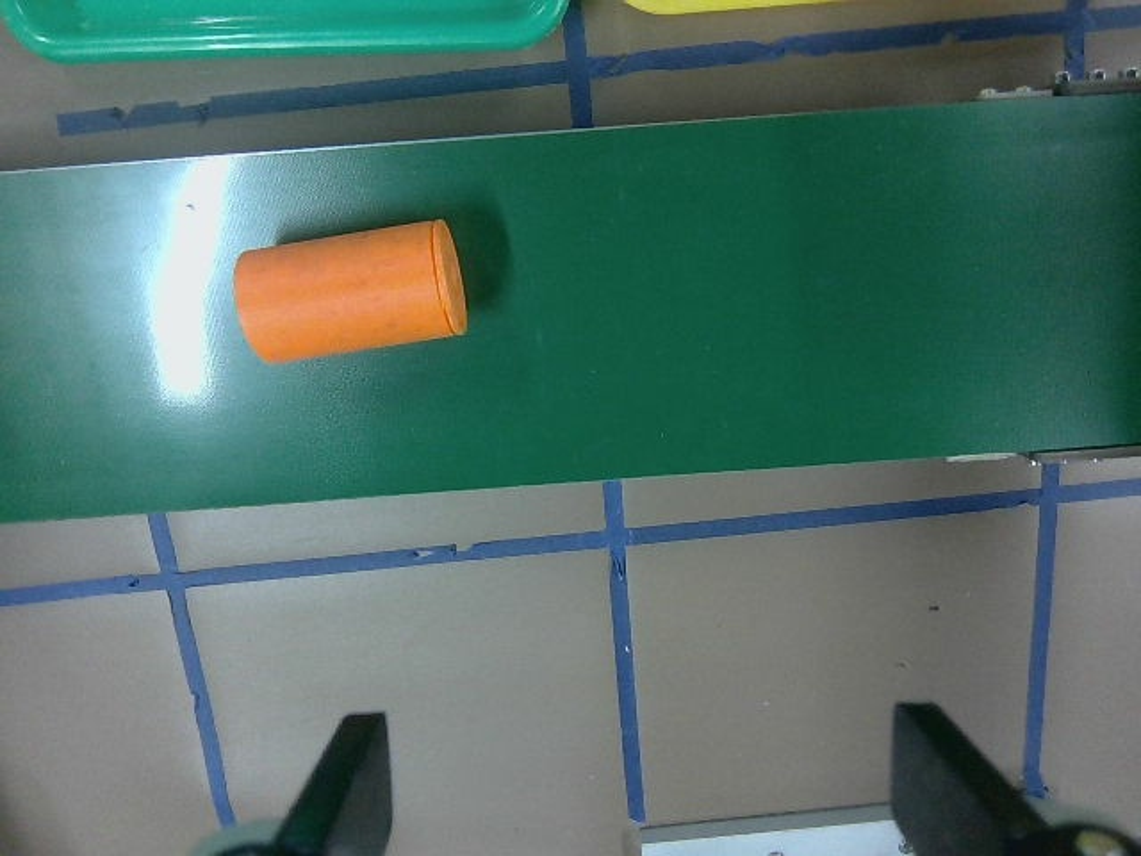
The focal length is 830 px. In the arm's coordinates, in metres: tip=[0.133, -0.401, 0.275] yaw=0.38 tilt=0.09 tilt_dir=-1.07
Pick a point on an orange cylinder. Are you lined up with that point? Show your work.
Orange cylinder: at (382, 286)
Going straight down, the gripper lands at: (596, 465)
Offset right in the image ≈ -0.081 m
Offset up in the image ≈ 0.081 m
Image right, in the arm's axes = (cos(yaw), sin(yaw)) = (cos(0.38), sin(0.38)) = (0.929, 0.371)
Image up, in the arm's axes = (-sin(yaw), cos(yaw)) = (-0.371, 0.929)
Move = offset right * image right + offset up * image up = -0.081 * (0.929, 0.371) + 0.081 * (-0.371, 0.929) = (-0.105, 0.045) m
New position = tip + move = (0.133, -0.401) + (-0.105, 0.045) = (0.028, -0.356) m
Length of the move = sqrt((-0.105)^2 + 0.045^2) = 0.114 m
Lined up (within 0.02 m)? 0.114 >= 0.02, so no
